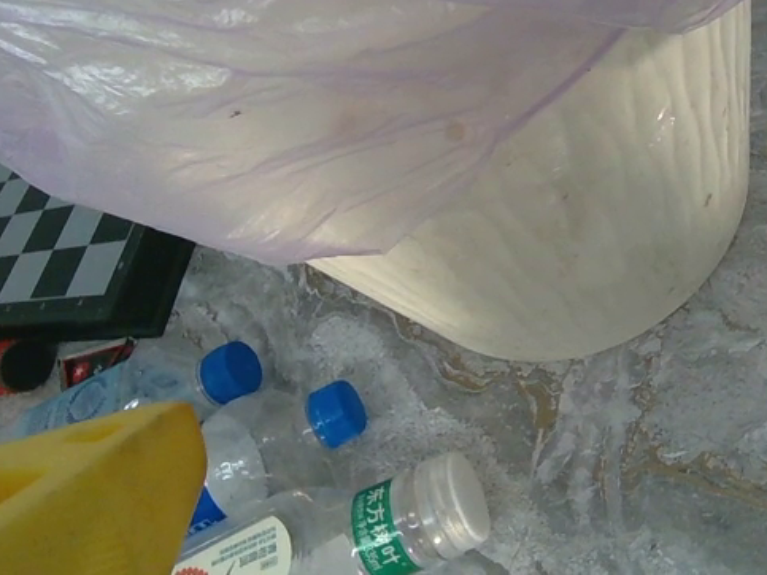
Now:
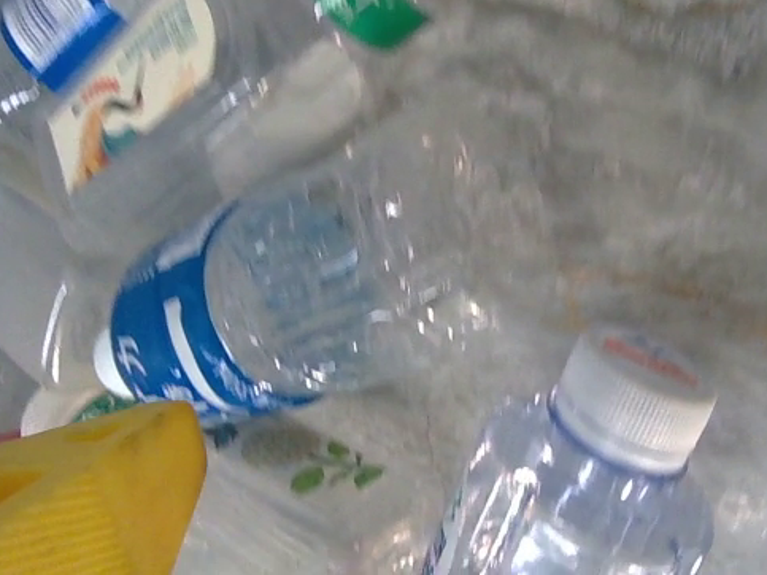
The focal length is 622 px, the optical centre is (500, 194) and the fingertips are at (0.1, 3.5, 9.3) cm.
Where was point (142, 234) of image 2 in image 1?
out of view
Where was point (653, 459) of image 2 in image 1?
out of view
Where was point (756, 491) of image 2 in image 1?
out of view
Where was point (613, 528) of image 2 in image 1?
out of view
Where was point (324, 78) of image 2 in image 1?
out of view
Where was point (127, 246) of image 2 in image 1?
out of view
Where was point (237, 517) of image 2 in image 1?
out of view
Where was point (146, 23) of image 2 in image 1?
[242, 536]
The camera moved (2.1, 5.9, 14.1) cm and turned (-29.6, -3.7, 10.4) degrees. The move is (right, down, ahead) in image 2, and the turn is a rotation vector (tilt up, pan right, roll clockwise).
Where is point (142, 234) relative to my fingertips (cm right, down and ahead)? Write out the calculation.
Match in image 1: out of view, so can't triangulate
Estimated depth: about 18.7 cm
Right of the camera = (x - centre x) * depth / focal length = (142 - 500) * 18.7 / 622 = -10.8 cm
Down from the camera = (y - centre y) * depth / focal length = (234 - 194) * 18.7 / 622 = 1.2 cm
From the fingertips = (right, down, depth) - fingertips = (-10.8, 1.2, 18.7) - (0.1, 3.5, 9.3) = (-10.9, -2.3, 9.4) cm
Between the fingers? no
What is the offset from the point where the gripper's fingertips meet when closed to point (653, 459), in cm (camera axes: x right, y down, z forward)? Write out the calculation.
Match in image 1: out of view, so can't triangulate
Estimated depth: about 13.0 cm
Right of the camera = (x - centre x) * depth / focal length = (653 - 500) * 13.0 / 622 = 3.2 cm
Down from the camera = (y - centre y) * depth / focal length = (459 - 194) * 13.0 / 622 = 5.5 cm
From the fingertips = (right, down, depth) - fingertips = (3.2, 5.5, 13.0) - (0.1, 3.5, 9.3) = (3.1, 2.0, 3.7) cm
Between the fingers? no
